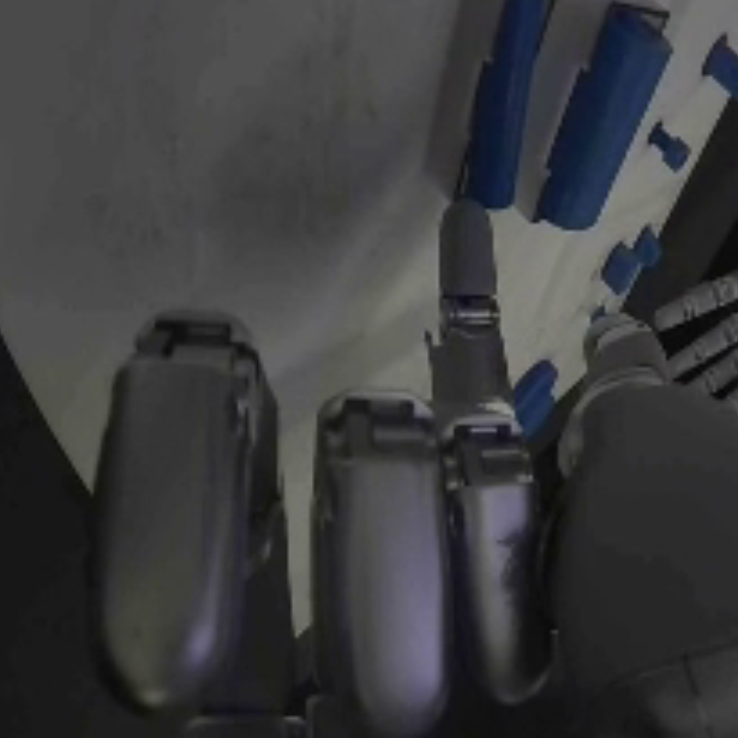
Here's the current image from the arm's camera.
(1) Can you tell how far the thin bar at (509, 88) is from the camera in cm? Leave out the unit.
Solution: 11.7
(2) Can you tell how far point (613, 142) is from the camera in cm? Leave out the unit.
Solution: 13.7
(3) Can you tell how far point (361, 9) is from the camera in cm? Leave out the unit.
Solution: 10.3
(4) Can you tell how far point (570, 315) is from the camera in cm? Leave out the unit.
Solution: 31.8
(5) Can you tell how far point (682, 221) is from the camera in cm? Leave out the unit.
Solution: 38.9
